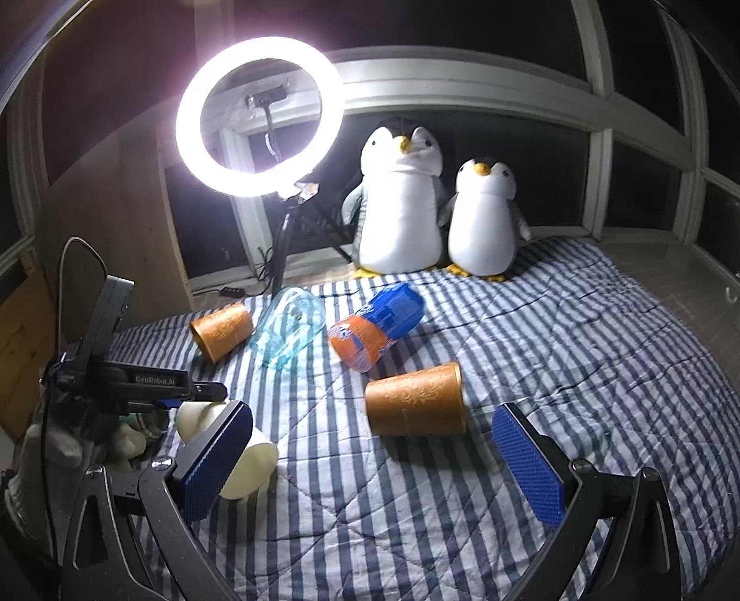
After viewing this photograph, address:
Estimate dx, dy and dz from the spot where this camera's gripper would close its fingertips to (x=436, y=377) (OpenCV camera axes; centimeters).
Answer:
(5.6, 1.3, 11.2)

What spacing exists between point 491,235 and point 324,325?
12.13 inches

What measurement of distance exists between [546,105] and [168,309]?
3.086ft

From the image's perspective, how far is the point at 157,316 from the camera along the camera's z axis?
50.0 centimetres

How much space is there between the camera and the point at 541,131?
1.608ft

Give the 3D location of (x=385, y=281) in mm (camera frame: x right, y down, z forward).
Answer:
(25, -69, 502)

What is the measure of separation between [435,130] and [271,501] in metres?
0.669

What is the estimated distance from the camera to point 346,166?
0.525 meters

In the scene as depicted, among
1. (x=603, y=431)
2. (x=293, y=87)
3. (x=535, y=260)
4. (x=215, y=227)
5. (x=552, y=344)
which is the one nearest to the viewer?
(x=603, y=431)

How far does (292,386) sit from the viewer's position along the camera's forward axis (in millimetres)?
338

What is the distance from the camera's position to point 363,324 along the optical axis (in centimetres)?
32.3

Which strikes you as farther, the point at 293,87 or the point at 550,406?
the point at 293,87

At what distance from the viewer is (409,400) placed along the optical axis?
238 mm

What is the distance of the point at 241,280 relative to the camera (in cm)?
61.4

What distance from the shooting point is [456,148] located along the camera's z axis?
1.698ft

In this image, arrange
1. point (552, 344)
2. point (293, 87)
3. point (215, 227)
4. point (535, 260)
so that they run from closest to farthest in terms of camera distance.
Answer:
point (552, 344) → point (293, 87) → point (535, 260) → point (215, 227)

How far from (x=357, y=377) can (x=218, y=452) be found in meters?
0.264

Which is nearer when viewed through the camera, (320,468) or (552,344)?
(320,468)

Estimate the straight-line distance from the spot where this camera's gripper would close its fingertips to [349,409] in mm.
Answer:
188

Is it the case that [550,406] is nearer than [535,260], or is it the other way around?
[550,406]

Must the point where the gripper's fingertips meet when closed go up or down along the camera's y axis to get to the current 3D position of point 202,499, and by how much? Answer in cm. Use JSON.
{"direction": "down", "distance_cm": 2.1}

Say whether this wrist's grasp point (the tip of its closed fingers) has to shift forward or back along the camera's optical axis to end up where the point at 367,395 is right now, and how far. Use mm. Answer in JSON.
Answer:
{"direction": "forward", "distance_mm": 125}

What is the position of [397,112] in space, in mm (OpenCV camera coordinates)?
(54, -413, 457)

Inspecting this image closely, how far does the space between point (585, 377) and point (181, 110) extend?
2.042 feet

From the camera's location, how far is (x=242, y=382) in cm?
35.1

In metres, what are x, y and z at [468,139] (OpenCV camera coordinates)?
(0.212, -0.394, 0.505)

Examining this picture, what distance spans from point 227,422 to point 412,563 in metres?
0.196
